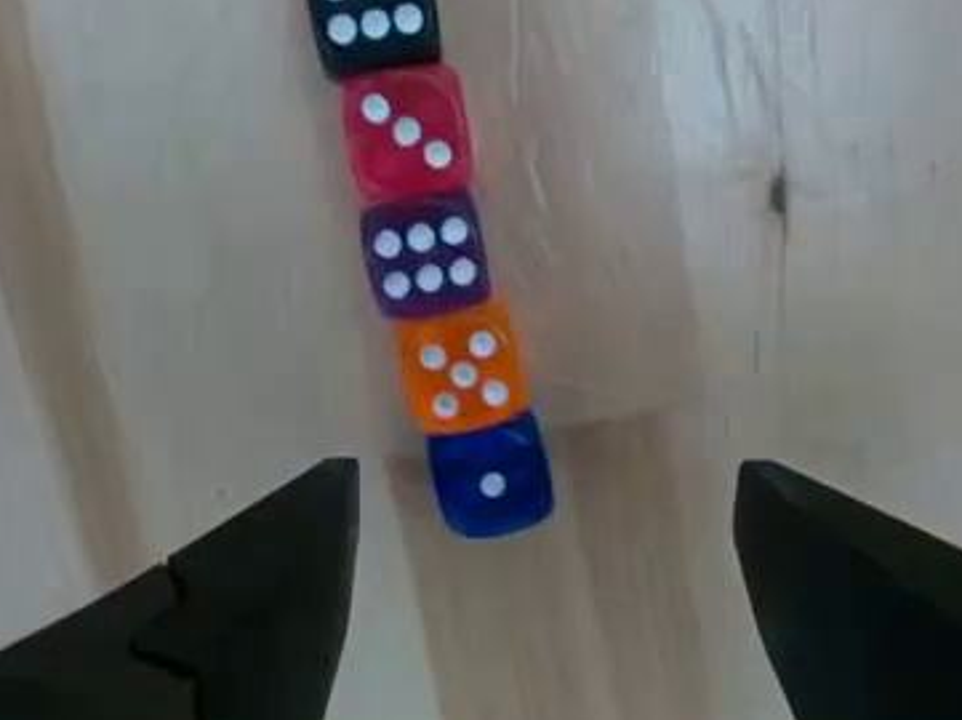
Width-wise, the blue end die near column 486, row 462 comes in at 0.5 in.
Relative to the camera, the blue end die near column 486, row 462 sits at a depth of 4.1 in.
The orange tiny die near column 462, row 377 and the blue end die near column 486, row 462 sit about 0.4 in from each other.
